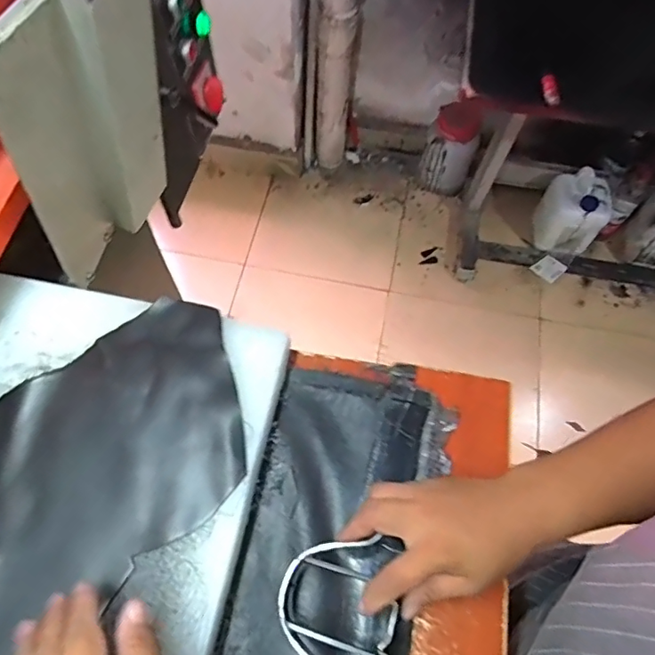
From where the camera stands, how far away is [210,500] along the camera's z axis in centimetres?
40.6

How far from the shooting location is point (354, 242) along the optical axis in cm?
177.1

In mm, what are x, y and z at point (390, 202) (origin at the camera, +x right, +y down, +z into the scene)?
(227, -454, 1866)

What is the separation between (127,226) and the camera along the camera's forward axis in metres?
0.61

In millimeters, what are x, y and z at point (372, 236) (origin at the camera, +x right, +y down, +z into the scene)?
(157, -320, 1798)

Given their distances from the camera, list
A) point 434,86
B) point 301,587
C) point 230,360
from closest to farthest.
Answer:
point 301,587
point 230,360
point 434,86

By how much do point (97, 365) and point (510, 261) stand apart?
1.53 m

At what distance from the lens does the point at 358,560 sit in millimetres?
416

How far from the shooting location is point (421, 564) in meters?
0.35

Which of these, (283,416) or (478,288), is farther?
(478,288)

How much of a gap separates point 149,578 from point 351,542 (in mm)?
156

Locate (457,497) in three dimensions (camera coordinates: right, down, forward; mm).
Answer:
(98, 128, 384)

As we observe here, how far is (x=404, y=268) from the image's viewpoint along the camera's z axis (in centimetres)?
174.7

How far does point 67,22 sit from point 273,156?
149.9 centimetres

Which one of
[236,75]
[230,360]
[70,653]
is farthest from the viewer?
[236,75]

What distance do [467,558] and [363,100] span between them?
69.47 inches

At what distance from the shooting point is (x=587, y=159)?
1.80m

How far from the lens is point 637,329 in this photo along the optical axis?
1.59m

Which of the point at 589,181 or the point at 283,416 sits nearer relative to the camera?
the point at 283,416

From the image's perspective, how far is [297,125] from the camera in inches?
67.95

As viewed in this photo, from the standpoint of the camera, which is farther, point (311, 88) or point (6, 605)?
point (311, 88)

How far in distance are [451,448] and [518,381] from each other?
1.26 meters

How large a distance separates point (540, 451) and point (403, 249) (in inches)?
31.02
